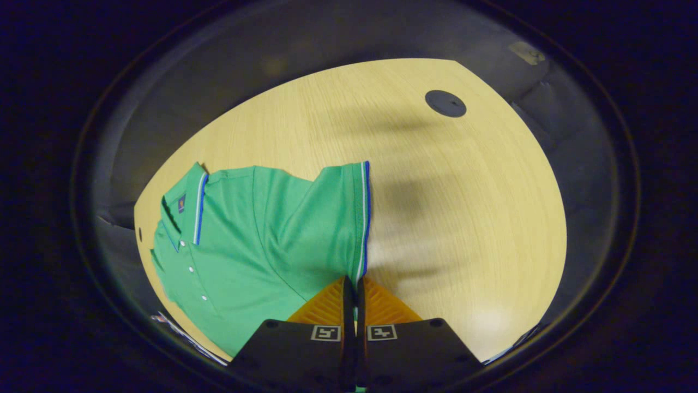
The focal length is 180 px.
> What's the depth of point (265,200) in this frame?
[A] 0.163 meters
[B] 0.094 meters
A
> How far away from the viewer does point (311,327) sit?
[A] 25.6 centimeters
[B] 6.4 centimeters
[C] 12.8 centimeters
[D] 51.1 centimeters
B
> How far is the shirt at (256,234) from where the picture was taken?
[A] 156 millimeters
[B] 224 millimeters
A
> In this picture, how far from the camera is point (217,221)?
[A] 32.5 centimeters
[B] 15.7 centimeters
B
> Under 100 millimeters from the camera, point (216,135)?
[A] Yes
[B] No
B
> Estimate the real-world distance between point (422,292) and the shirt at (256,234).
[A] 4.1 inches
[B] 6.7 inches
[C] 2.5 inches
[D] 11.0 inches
B
